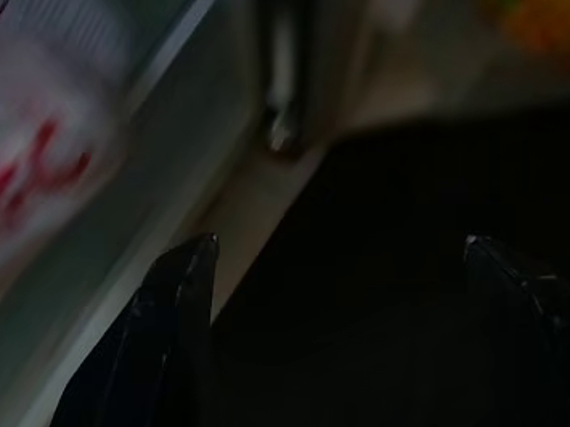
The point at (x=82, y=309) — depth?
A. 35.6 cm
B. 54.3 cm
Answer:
B
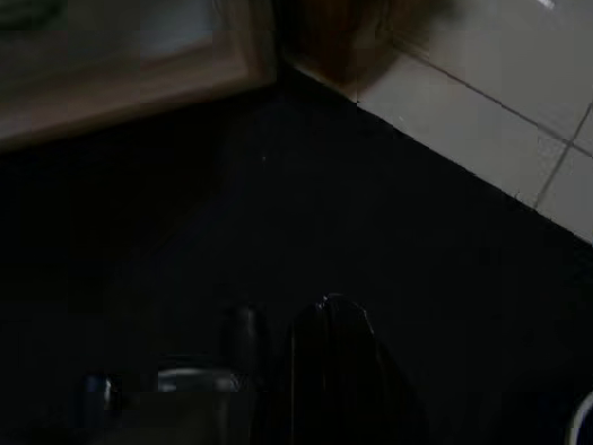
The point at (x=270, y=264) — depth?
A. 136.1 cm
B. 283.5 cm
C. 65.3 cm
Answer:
C
